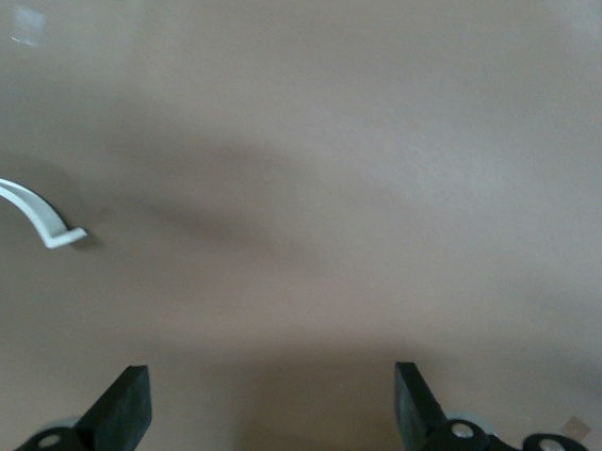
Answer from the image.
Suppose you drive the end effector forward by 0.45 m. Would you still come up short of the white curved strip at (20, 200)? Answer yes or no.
No
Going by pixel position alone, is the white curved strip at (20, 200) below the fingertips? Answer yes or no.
No
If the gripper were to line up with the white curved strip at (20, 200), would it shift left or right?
Left
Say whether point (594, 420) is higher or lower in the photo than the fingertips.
Lower
